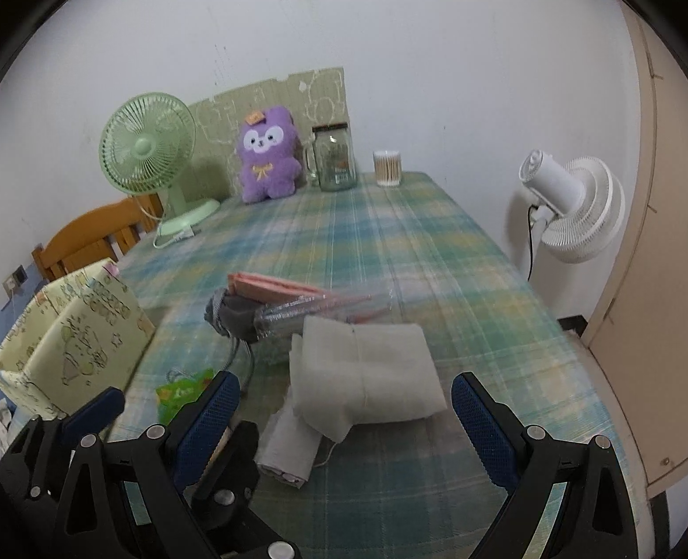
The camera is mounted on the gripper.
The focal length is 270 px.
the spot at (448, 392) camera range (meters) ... 0.157
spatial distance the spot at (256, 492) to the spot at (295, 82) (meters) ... 0.691
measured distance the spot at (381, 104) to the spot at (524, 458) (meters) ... 0.659
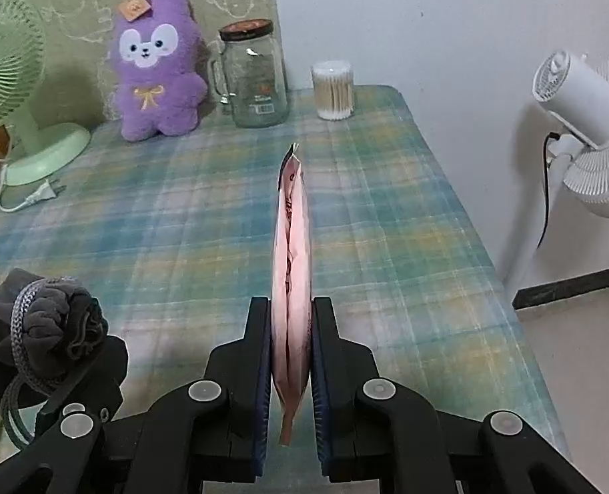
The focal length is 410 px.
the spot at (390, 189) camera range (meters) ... 0.412
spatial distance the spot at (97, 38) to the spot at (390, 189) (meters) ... 0.518
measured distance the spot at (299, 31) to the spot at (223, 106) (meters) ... 0.170
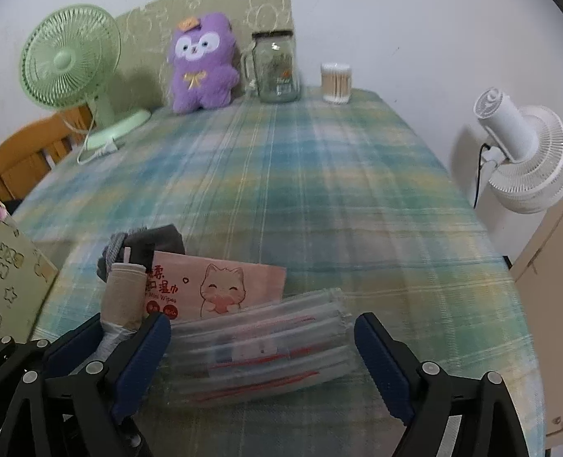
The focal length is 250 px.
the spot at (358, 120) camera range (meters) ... 0.344
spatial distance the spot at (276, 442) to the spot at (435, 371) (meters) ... 0.081
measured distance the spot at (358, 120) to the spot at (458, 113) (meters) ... 0.398
